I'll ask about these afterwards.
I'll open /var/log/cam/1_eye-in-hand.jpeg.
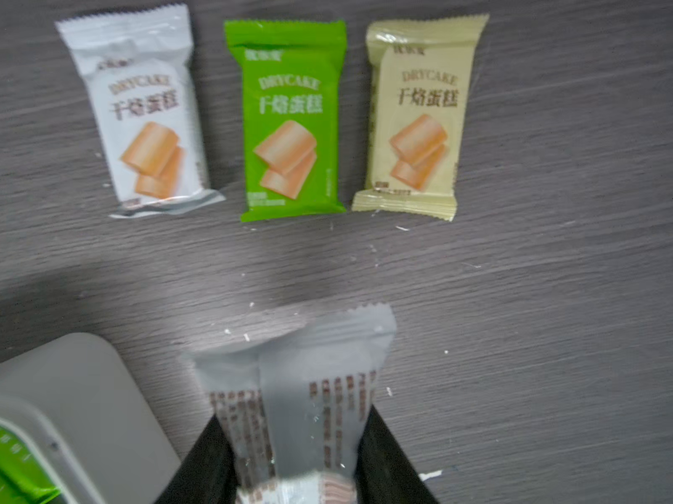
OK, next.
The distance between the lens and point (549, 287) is 18.7 centimeters.
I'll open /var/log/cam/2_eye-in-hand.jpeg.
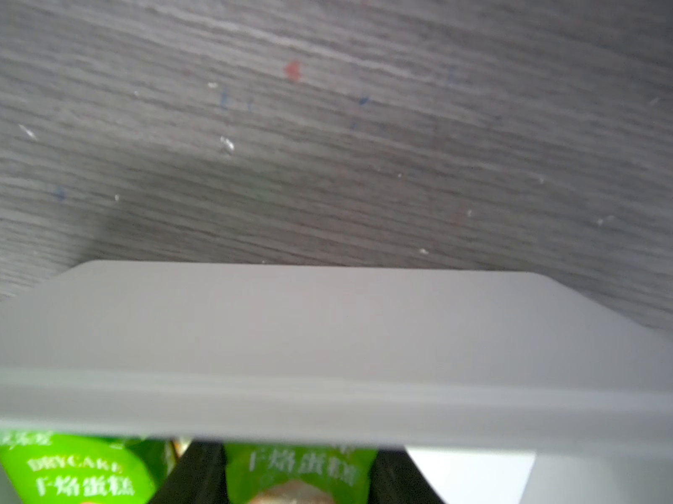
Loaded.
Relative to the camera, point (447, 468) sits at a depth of 12.2 centimeters.
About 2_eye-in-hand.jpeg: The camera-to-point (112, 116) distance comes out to 7.6 centimeters.
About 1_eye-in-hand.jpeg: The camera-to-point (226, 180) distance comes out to 14.5 centimeters.
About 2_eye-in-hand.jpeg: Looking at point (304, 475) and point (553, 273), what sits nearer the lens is point (304, 475).
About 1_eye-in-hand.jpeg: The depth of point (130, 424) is 14.5 centimeters.
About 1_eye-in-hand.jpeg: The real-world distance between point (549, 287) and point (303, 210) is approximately 15.7 centimeters.
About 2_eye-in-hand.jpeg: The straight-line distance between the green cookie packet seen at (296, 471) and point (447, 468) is 8.7 centimeters.
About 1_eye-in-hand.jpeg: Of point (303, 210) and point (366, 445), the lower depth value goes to point (366, 445).
